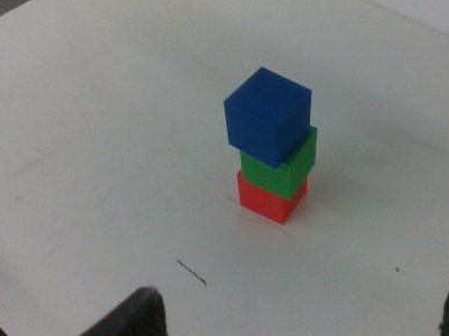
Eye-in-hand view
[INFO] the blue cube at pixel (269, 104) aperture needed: 7.4 cm.
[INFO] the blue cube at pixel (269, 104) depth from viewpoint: 40.2 cm.
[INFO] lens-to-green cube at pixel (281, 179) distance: 44.9 cm.
